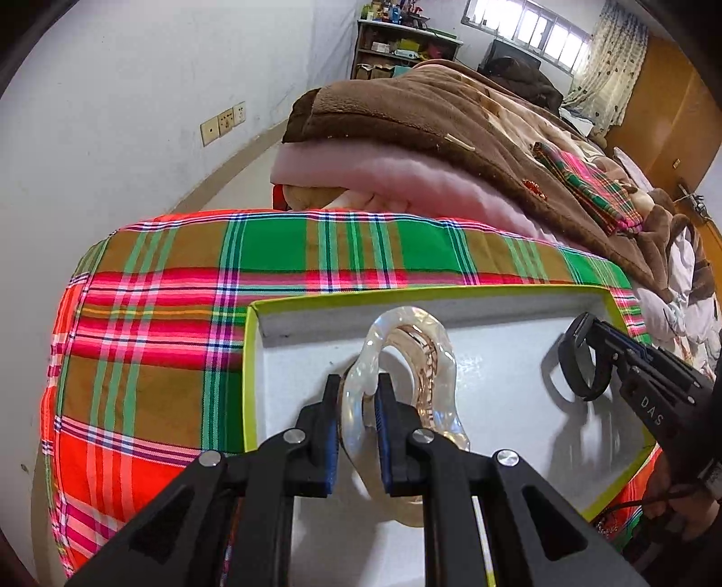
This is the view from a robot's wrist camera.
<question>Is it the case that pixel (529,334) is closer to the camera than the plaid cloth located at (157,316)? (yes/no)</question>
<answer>No.</answer>
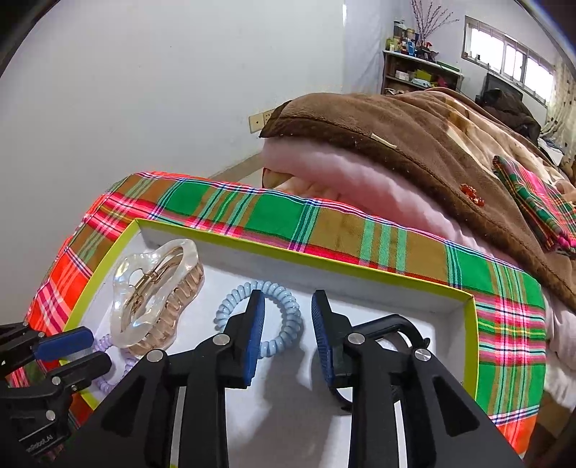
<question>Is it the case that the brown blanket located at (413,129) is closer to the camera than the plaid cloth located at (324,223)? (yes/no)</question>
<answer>No.</answer>
